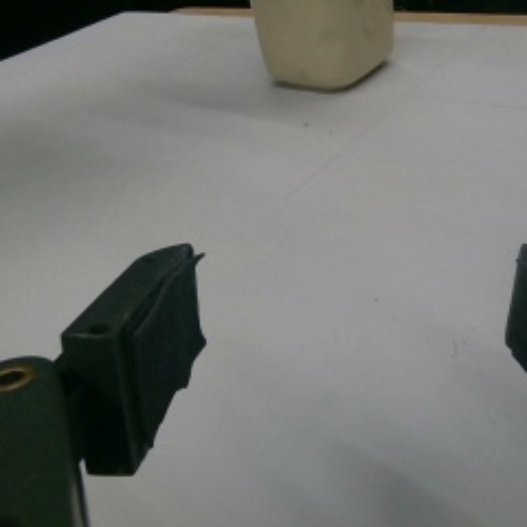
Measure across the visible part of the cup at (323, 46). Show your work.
Real size: about 9.5 cm
Edges: (260, 46), (391, 46)
Size in pixels = 391 - 260 = 131 px
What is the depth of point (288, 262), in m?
0.206
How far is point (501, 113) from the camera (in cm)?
28.0
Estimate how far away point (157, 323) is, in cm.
7.8
